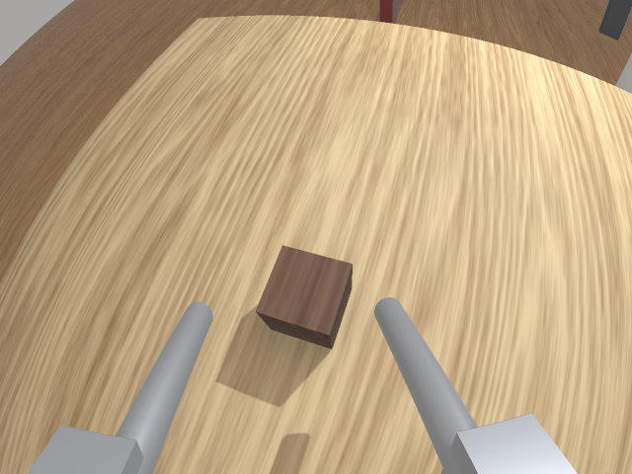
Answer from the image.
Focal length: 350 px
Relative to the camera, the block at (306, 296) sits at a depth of 7.2 inches.
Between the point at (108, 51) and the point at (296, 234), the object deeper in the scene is the point at (108, 51).
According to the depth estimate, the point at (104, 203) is 11.2 inches from the camera.
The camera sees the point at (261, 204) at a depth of 10.5 inches.
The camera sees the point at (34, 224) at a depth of 11.2 inches.
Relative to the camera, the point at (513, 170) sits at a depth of 10.3 inches.
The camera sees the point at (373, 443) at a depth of 7.0 inches.
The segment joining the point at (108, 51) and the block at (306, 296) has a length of 104.9 inches.
